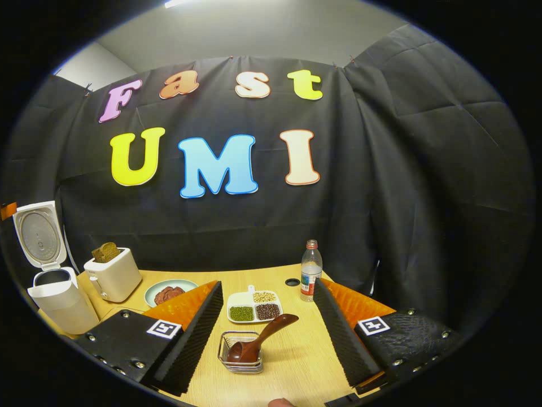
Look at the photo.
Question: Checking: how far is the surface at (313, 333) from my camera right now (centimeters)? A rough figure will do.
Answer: around 31 centimetres

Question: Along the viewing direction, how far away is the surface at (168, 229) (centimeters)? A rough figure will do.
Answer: around 72 centimetres

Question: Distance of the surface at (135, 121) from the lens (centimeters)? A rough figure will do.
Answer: around 65 centimetres

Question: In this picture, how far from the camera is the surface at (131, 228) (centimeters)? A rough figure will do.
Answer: around 69 centimetres

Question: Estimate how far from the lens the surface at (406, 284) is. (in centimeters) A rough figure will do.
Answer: around 49 centimetres

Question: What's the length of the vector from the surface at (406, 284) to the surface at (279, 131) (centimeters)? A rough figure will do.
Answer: around 93 centimetres

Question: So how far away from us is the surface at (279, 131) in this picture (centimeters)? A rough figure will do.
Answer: around 80 centimetres

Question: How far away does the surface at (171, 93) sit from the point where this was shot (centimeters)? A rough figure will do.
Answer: around 69 centimetres

